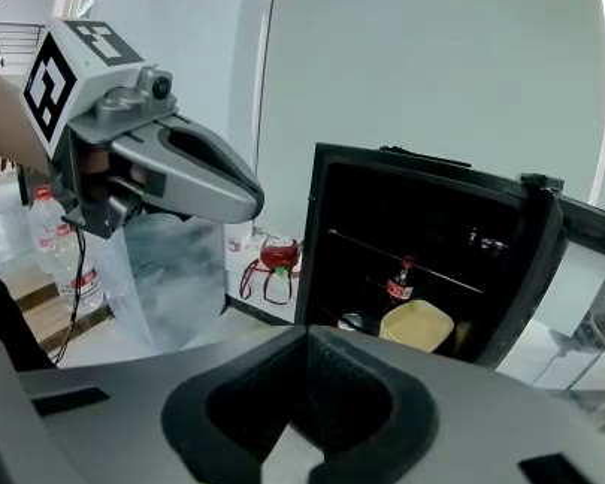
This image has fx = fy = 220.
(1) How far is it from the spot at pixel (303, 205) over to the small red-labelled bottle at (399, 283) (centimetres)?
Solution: about 79.1 cm
